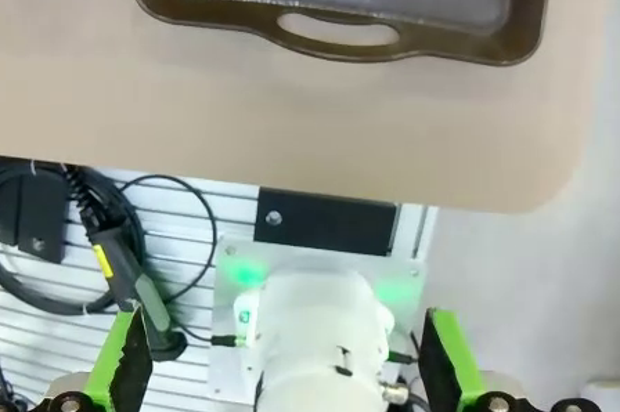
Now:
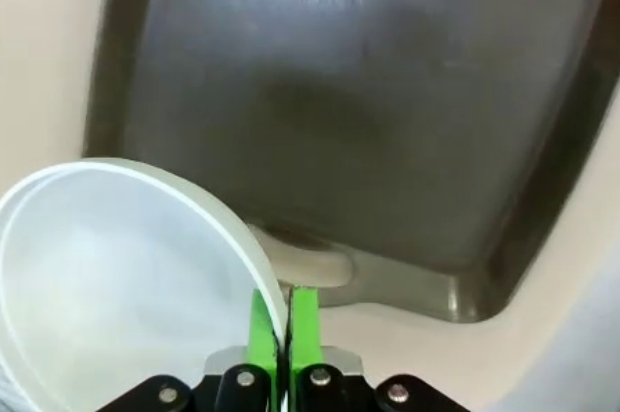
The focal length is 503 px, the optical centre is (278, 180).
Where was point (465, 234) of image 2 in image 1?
out of view
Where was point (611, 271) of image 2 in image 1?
[615, 199]
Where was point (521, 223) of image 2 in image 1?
out of view
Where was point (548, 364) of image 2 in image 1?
[577, 309]
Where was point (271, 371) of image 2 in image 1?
on the gripper
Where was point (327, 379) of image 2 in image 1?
on the gripper
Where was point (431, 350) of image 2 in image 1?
[486, 128]
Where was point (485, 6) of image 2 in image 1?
out of view
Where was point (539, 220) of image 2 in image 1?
out of view
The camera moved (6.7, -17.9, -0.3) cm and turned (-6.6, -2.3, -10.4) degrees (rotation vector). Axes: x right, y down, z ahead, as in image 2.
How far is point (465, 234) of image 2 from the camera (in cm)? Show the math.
Match in image 1: out of view, so can't triangulate
Depth ~ 30.8 cm
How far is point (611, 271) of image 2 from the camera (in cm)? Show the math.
Match in image 1: (615, 199)
Lens distortion: too large to triangulate
Depth ~ 130.8 cm
